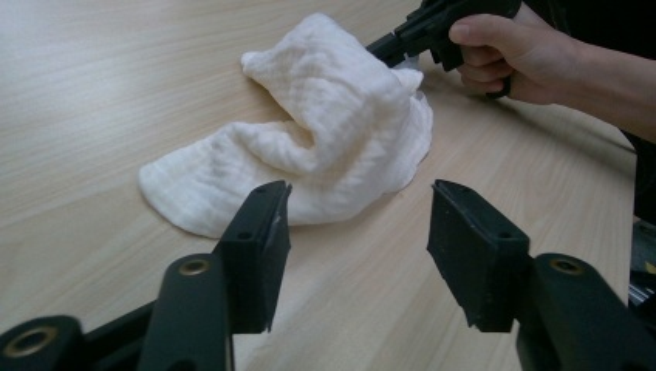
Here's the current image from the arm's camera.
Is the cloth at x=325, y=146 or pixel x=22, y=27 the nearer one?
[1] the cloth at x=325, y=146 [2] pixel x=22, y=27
[1] the cloth at x=325, y=146
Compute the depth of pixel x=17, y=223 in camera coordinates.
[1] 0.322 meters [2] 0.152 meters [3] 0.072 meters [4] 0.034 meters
[2] 0.152 meters
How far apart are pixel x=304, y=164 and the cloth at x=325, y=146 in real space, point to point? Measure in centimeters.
1.5 centimeters.
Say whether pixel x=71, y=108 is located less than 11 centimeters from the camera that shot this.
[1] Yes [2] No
[2] No
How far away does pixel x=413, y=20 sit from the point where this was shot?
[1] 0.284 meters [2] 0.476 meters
[1] 0.284 meters
